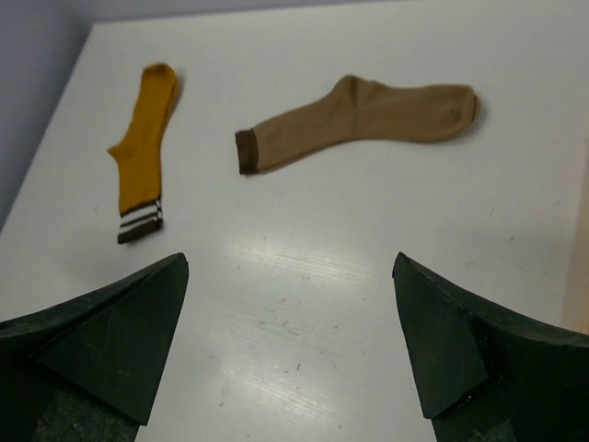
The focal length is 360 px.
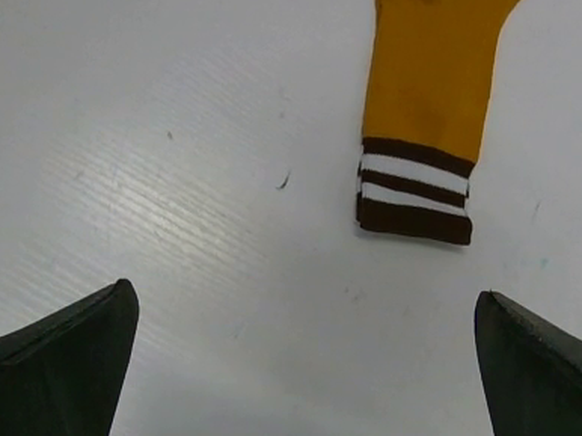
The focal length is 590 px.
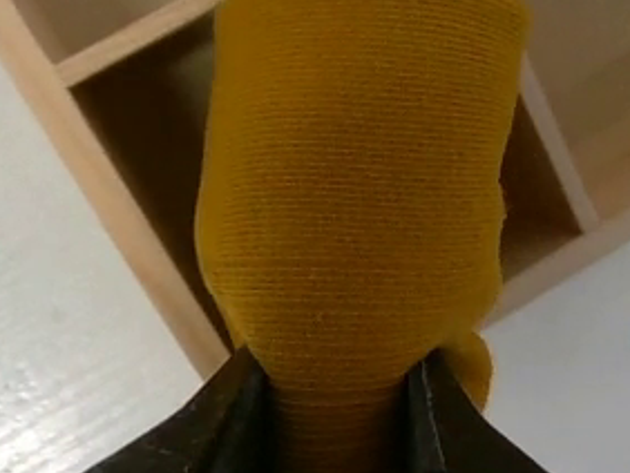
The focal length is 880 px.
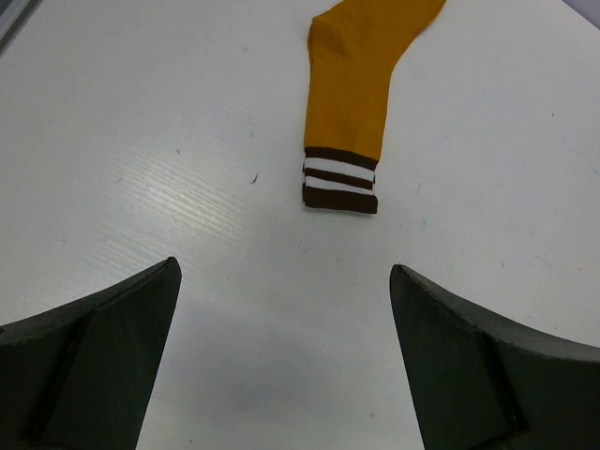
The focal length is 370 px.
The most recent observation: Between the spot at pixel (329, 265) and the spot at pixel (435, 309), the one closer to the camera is the spot at pixel (435, 309).
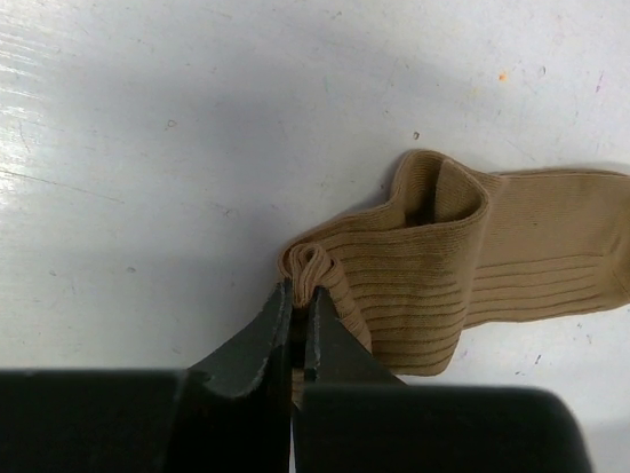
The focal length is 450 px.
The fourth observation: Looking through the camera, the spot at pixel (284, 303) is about thirty-three centimetres away.
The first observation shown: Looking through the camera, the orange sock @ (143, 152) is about sixty centimetres away.
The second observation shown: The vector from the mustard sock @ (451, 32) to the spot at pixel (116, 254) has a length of twenty-four centimetres.
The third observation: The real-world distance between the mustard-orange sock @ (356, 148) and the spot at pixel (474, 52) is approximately two centimetres.
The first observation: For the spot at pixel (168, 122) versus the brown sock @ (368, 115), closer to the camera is the brown sock @ (368, 115).
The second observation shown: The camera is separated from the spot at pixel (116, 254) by thirty-two centimetres.
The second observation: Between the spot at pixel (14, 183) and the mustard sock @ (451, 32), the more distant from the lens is the mustard sock @ (451, 32).
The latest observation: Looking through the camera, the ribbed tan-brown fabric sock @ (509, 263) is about twenty-one centimetres away.
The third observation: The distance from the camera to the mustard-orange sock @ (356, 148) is twelve centimetres.
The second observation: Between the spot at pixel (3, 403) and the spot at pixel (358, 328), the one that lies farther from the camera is the spot at pixel (358, 328).
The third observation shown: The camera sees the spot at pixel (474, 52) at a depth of twelve centimetres.
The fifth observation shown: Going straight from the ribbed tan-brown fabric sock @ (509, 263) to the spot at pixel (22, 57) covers twenty centimetres.
